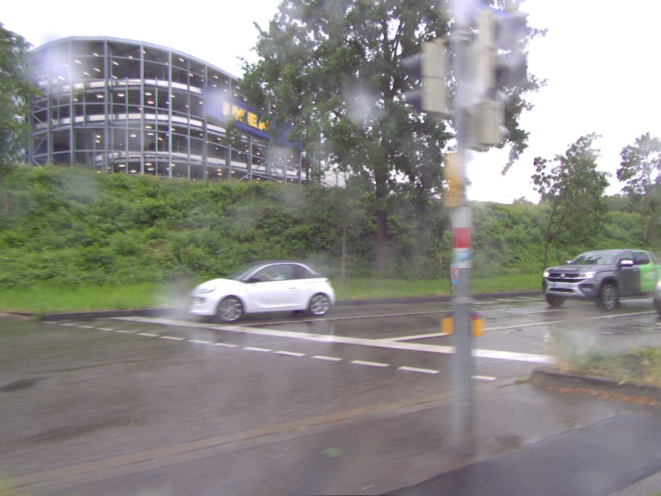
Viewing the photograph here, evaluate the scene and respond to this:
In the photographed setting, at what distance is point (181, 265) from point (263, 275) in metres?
8.45

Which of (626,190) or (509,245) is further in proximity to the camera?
(626,190)

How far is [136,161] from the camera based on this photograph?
58869mm

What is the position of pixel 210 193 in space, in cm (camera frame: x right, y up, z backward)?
(-765, 335, -2661)

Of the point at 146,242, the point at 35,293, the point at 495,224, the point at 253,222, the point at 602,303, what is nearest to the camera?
the point at 602,303

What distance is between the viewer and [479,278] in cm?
2076

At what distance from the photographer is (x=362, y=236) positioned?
26954mm

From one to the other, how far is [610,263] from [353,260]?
551 inches

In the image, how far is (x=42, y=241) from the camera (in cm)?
1801

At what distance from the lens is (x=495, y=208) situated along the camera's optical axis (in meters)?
36.4

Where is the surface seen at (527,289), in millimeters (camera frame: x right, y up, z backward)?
(8898, -1788, -17836)

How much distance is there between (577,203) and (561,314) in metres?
12.8

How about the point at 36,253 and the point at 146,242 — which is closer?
the point at 36,253

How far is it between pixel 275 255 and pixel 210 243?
125 inches

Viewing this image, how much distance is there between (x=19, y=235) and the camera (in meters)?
18.1

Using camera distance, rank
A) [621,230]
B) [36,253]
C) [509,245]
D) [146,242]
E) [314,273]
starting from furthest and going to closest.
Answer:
[621,230]
[509,245]
[146,242]
[36,253]
[314,273]

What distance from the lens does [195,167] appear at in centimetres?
6567

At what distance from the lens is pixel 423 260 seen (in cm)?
2459

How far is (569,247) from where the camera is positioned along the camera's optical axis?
34.2 meters

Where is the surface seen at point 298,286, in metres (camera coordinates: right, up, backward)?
(-0.82, -0.93, -10.45)

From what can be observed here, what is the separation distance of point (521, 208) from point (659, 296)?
31.2 m

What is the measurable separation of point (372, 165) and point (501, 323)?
8979 mm
